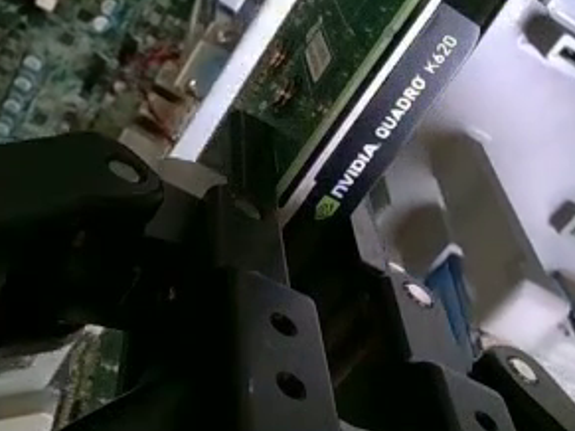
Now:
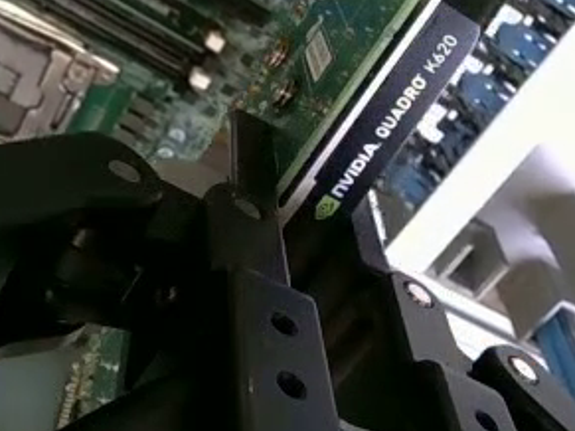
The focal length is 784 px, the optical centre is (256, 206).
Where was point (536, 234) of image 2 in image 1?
[427, 175]
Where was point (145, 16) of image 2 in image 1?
out of view
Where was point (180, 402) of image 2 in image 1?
on the gripper
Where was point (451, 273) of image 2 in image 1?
hidden
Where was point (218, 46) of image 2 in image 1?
out of view
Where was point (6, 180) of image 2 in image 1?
on the gripper
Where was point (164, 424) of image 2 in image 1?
on the gripper
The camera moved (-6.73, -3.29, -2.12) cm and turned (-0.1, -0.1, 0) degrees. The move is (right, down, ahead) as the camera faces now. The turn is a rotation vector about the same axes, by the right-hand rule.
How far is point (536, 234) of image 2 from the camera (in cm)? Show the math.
Same point in image 1: (427, 175)
Lens distortion: small
Corrected for the turn = (427, 175) rotated by (0.1, 0.1, 0) degrees = (428, 174)
Parallax in x = 428 - 536 = -108 px
Pixels from centre = 428 - 256 = 172 px
Depth = (focal length * move right - pixels from centre * move ahead) / parallax = (784 * (-6.73) - 172 * (-2.12)) / (-108) = (-5276.32 - (-364.64)) / (-108) = -4911.68 / (-108) = 45.5 cm
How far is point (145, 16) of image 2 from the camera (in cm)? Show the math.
Same point in image 1: out of view, so can't triangulate
Estimated depth ~ 36.9 cm
